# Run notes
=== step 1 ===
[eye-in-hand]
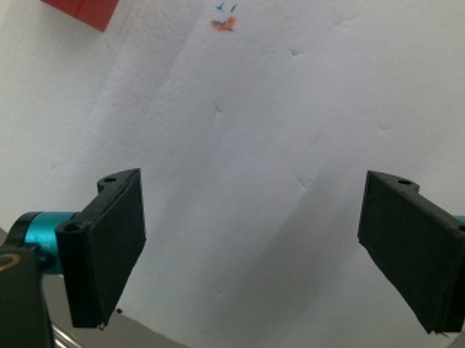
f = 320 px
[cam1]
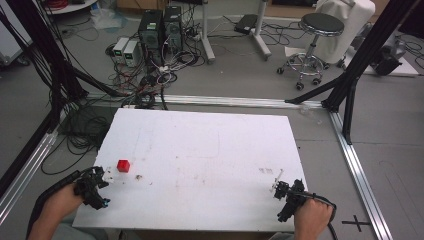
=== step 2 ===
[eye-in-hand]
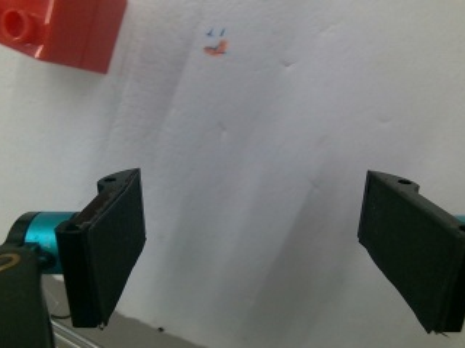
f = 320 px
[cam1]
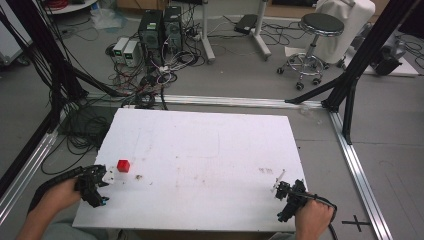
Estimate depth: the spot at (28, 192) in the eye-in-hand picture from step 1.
13.9 cm

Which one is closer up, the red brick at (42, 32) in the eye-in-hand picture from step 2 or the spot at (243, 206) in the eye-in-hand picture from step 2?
the red brick at (42, 32) in the eye-in-hand picture from step 2

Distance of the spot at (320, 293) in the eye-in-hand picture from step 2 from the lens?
13.5 cm

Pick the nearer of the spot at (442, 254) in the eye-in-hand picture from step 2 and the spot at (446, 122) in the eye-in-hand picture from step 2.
the spot at (442, 254) in the eye-in-hand picture from step 2

